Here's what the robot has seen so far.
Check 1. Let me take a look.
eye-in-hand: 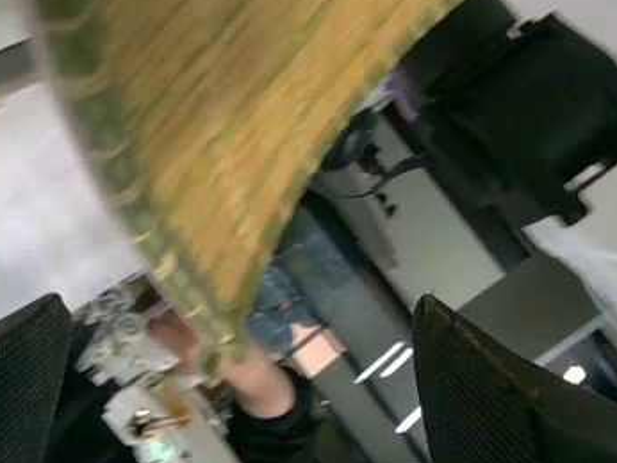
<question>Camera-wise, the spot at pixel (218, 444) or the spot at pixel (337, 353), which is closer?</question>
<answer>The spot at pixel (218, 444).</answer>
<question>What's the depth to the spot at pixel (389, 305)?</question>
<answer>416 centimetres.</answer>
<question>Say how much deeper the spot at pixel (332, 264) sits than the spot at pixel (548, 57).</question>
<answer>389 centimetres.</answer>
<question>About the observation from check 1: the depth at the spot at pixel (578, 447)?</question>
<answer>7 centimetres.</answer>
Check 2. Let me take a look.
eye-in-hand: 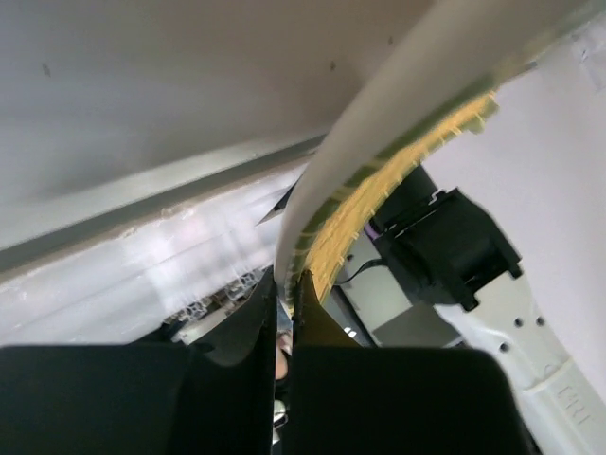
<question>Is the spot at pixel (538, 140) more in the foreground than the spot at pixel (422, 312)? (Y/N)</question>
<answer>Y.</answer>
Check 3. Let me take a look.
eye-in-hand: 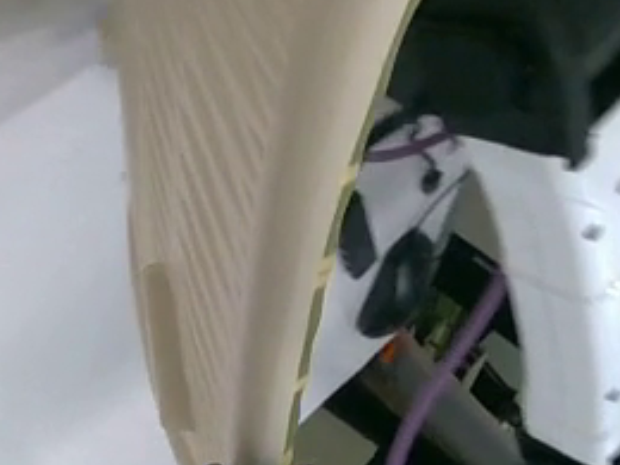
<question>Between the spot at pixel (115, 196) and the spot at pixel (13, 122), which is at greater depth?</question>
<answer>The spot at pixel (115, 196).</answer>
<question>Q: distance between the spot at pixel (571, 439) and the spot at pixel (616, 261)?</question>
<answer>11 centimetres.</answer>
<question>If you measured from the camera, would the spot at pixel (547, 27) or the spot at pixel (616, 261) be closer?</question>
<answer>The spot at pixel (547, 27).</answer>
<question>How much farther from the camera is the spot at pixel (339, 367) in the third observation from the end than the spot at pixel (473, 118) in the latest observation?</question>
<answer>392 centimetres.</answer>
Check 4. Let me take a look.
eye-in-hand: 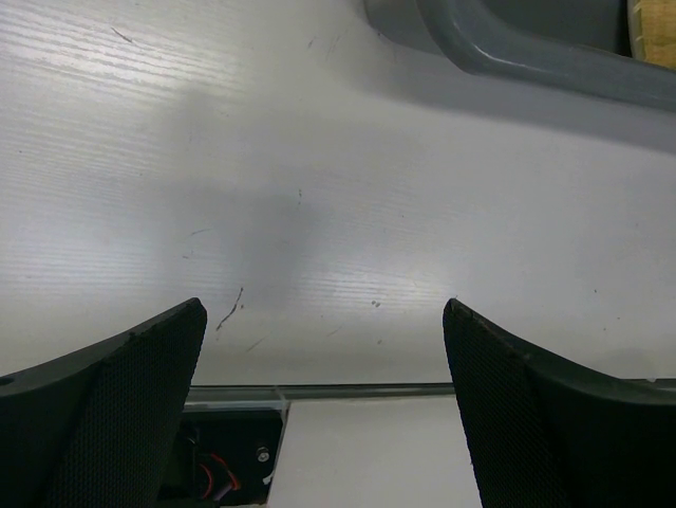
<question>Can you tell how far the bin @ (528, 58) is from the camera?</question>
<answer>17 centimetres.</answer>
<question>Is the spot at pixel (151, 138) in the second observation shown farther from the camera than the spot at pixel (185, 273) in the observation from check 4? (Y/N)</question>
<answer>N.</answer>
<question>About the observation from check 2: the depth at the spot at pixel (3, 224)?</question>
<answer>13 centimetres.</answer>
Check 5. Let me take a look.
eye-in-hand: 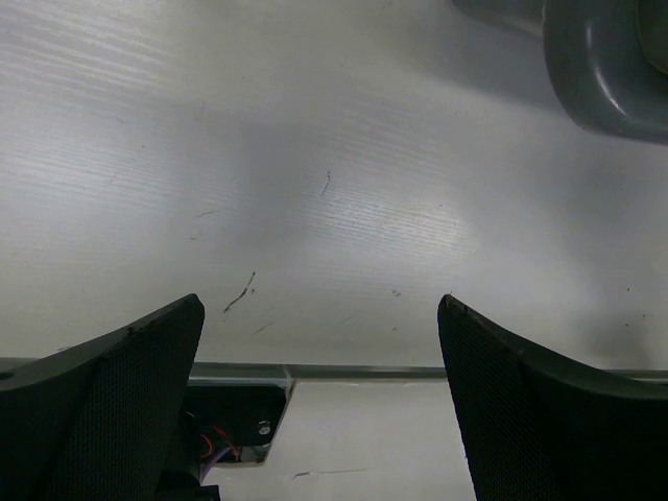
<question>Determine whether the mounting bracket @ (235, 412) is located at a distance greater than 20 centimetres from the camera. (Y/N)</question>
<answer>Y.</answer>
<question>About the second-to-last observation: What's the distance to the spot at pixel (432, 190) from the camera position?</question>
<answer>34 centimetres.</answer>
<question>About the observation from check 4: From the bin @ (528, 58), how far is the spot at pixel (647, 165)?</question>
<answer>34 centimetres.</answer>
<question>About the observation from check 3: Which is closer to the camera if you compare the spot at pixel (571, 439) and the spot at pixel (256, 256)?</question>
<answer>The spot at pixel (256, 256).</answer>
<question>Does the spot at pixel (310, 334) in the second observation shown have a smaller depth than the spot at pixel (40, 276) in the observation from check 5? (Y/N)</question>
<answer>Y.</answer>
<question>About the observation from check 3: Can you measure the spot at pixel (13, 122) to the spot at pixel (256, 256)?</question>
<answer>24 centimetres.</answer>
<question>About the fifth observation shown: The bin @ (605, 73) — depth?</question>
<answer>11 centimetres.</answer>
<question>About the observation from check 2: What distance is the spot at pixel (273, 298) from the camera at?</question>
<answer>11 centimetres.</answer>
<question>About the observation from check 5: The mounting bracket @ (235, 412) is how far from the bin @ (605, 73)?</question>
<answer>34 centimetres.</answer>
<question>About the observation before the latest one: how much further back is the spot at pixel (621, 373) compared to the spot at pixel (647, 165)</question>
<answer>11 centimetres.</answer>
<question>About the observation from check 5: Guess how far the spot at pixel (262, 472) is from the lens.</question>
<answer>42 centimetres.</answer>
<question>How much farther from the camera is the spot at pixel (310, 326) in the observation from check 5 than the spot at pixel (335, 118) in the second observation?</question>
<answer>10 centimetres.</answer>
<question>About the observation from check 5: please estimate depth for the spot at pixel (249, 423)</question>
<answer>36 centimetres.</answer>
